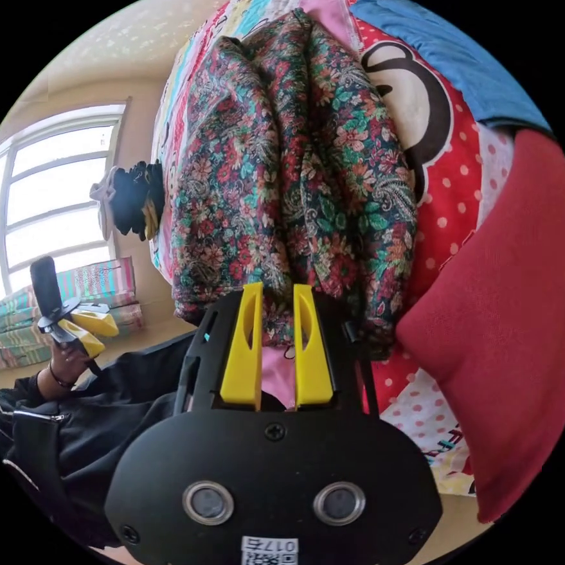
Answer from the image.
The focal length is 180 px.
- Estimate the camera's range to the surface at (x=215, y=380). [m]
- Depth: 0.060 m.
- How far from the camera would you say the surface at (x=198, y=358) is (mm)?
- Somewhere near 69 mm.
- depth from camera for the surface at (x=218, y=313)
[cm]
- The surface at (x=218, y=313) sits about 9.0 cm away.
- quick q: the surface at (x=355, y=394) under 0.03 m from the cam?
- no
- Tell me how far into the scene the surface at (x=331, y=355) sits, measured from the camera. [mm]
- Looks like 72 mm.
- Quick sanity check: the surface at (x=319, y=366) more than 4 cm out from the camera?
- yes
